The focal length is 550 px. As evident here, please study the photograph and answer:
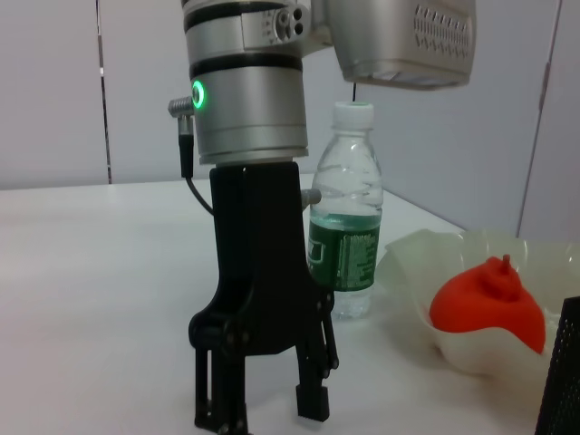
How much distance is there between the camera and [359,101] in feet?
3.045

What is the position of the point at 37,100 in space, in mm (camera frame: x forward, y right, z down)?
(773, -360, -166)

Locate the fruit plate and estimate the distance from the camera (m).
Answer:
(418, 271), 0.487 m

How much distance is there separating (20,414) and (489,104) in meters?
0.563

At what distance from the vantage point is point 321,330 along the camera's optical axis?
31.1 centimetres

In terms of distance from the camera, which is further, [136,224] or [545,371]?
[136,224]

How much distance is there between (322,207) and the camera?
439 millimetres

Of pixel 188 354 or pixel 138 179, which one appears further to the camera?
pixel 138 179

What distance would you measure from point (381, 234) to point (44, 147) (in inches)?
19.54

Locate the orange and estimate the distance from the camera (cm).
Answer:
(488,304), 39.3 cm

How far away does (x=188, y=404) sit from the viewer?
0.354 meters

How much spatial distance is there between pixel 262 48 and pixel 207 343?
0.141m

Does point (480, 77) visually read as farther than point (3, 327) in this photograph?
Yes

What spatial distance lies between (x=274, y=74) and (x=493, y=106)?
0.453 m

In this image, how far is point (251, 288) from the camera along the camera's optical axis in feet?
0.854

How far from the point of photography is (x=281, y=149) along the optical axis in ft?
0.868

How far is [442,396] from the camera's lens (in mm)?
375

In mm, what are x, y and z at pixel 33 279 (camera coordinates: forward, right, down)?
(513, -242, 56)

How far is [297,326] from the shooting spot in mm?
276
